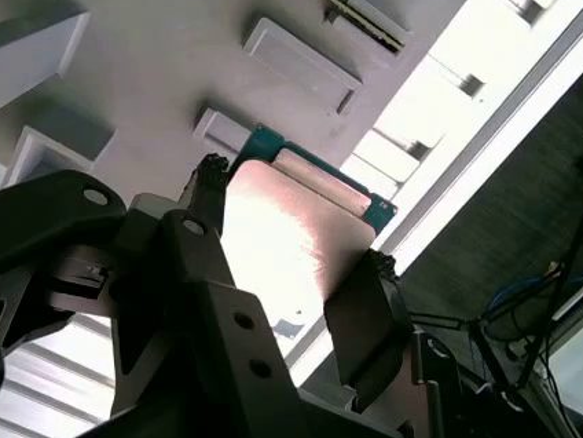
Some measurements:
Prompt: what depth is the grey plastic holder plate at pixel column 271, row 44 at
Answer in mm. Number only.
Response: 243

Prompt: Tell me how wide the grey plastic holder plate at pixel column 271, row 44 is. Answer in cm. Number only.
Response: 1.6

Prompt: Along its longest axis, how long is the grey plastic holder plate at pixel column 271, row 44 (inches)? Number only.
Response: 2.2

